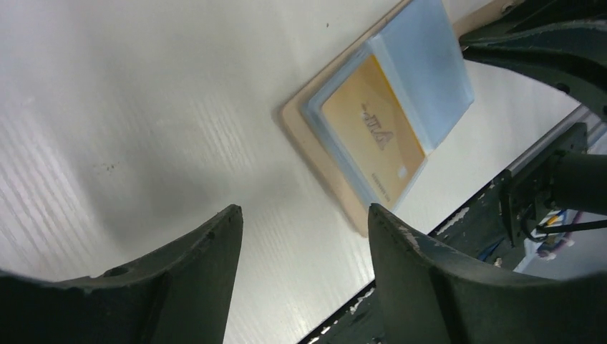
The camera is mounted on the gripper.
Looking down the gripper's axis, how far ahead of the tips is the gold card? Round it. Don't use digits.
Answer: seven centimetres
Left or right: which way must the jaws travel to line up with the gold card?
Answer: right
